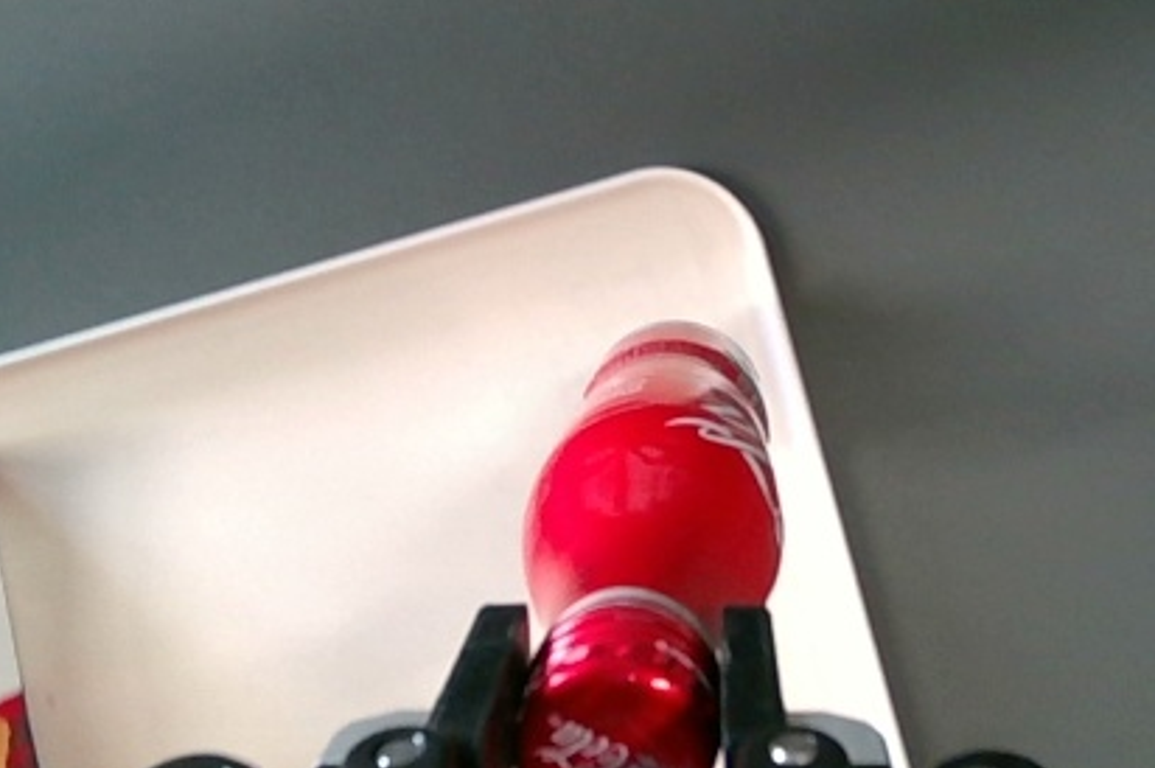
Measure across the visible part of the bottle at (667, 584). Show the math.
Physical size ≈ 4.1 cm
Endpoints: (529, 581), (770, 587)
Apparent size = sqrt((770 - 529)^2 + (587 - 581)^2) = 241 px
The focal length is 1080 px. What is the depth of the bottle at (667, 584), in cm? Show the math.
Depth = focal length * physical size / apparent size = 1080 * 4.1 / 241 = 18.4 cm
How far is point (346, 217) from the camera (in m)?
0.38
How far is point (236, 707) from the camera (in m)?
0.39
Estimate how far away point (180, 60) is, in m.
0.38
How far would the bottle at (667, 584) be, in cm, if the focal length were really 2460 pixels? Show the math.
Depth = focal length * physical size / apparent size = 2460 * 4.1 / 241 = 41.9 cm
